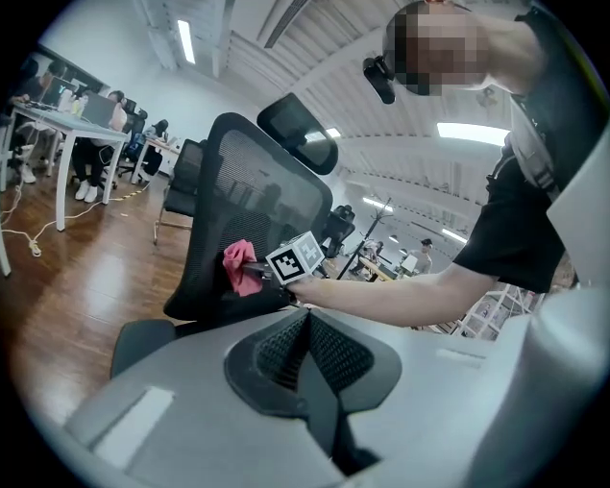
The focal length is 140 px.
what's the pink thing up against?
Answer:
the mesh back of the office chair
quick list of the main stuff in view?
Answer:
office chairs, desks, people, pink cloth, black-and-white marker, ceiling lights
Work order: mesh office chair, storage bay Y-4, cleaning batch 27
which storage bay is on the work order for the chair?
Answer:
Y-4
What is the distance between the camera and the point at 367,149 (feet)?
Answer:
~8.4 ft.
From the camera's point of view, is the point at 197,156 or the pink cloth located at 238,264 farther away?
Answer:
The point at 197,156.
So how far away from us is the point at 315,260 in this picture (feet)?
Answer:
~0.9 ft.
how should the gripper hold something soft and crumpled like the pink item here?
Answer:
Pinch a fold of it firmly and keep loose ends clear of the jaws.
